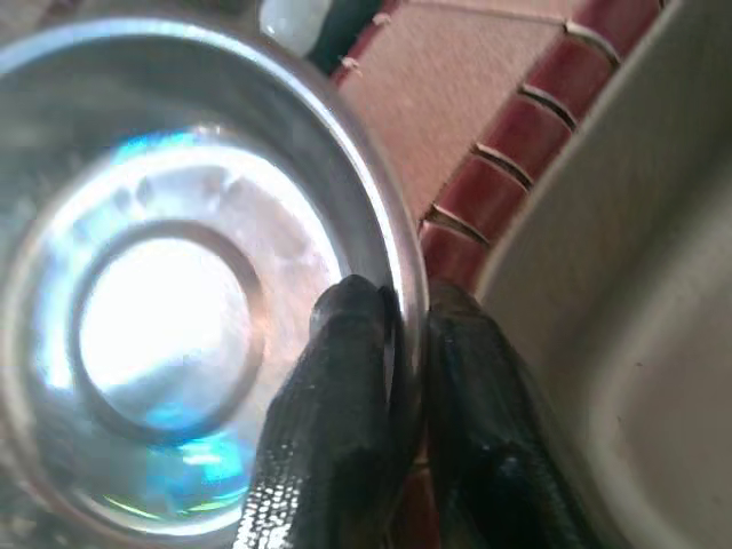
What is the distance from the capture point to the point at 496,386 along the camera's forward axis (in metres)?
0.063

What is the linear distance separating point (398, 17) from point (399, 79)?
0.030 m

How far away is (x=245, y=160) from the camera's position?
0.428 ft

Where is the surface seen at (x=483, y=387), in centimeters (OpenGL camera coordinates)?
(1.6, -1.6, -6.3)

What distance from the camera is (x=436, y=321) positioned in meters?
0.077

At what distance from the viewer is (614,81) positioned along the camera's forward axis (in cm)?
11.8

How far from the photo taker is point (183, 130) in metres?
0.131

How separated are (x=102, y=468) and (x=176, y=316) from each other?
5.0 centimetres

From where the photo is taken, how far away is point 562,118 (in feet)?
0.380

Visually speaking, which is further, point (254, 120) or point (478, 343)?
point (254, 120)

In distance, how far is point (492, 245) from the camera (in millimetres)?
115

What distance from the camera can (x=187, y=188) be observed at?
13.5cm

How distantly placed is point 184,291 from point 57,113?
0.192ft

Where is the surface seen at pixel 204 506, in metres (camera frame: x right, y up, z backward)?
(-0.044, -0.065, -0.125)

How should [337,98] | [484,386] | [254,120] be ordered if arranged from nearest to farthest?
[484,386] → [337,98] → [254,120]

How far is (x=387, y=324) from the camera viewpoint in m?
0.084

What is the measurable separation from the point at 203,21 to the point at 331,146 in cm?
4.0

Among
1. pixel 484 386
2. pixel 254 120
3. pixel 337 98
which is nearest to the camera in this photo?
pixel 484 386

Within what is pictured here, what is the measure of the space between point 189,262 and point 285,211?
0.107 feet

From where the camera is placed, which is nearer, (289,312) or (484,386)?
(484,386)

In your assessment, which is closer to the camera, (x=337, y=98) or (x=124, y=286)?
(x=337, y=98)

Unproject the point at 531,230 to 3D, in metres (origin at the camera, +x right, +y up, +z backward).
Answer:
(0.044, 0.010, -0.124)

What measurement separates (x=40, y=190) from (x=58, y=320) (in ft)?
0.129
